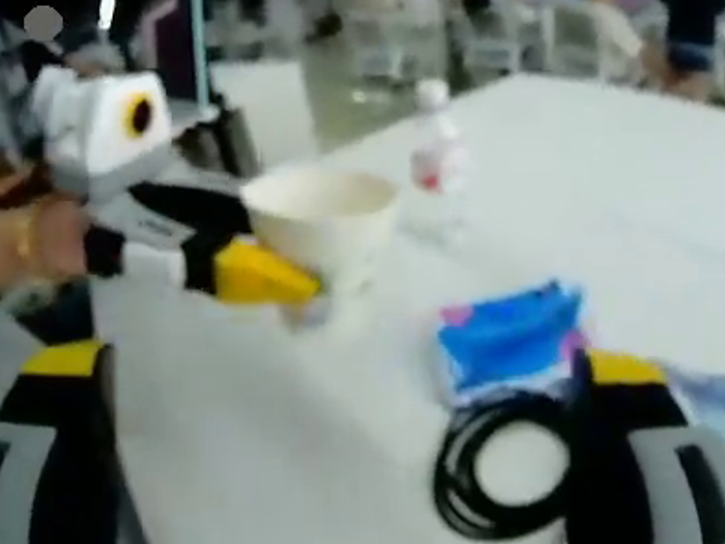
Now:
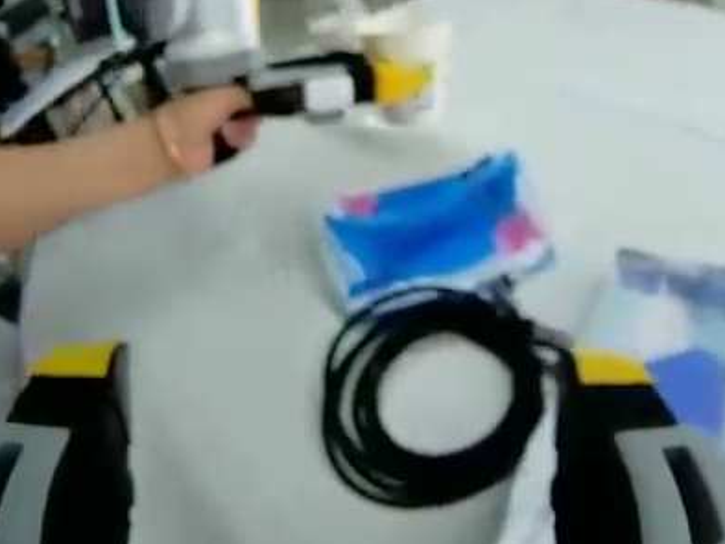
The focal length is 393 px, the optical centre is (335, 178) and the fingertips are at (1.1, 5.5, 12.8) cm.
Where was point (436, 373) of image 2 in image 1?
[516, 448]
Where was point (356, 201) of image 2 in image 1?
[454, 313]
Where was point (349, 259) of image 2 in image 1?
[453, 361]
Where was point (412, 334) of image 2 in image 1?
[500, 421]
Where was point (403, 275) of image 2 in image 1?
[492, 376]
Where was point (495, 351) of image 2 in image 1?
[557, 433]
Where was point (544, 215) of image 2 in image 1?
[596, 333]
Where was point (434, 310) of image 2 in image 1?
[516, 405]
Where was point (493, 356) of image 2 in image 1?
[555, 437]
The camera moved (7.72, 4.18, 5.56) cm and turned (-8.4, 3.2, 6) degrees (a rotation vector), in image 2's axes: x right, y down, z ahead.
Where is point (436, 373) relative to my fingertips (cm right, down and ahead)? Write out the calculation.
Same point in image 1: (516, 448)
Lens distortion: too large to triangulate
Depth ≈ 17.5 cm
Right of the camera ≈ 5.0 cm
Down from the camera ≈ 9.8 cm
From the fingertips = (right, down, depth) - fingertips = (5.0, 9.8, 17.5) - (1.1, 5.5, 12.8) = (3.9, 4.3, 4.7) cm
Between the fingers? no
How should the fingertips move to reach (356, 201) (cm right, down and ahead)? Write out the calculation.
Same point in image 1: (454, 313)
Lens distortion: too large to triangulate
Depth ≈ 29.6 cm
Right of the camera = (x - centre x) * depth / focal length = (356 - 335) * 29.6 / 393 = 1.6 cm
Down from the camera = (y - centre y) * depth / focal length = (201 - 178) * 29.6 / 393 = 1.7 cm
From the fingertips = (right, down, depth) - fingertips = (1.6, 1.7, 29.6) - (1.1, 5.5, 12.8) = (0.5, -3.8, 16.8) cm
Between the fingers? no
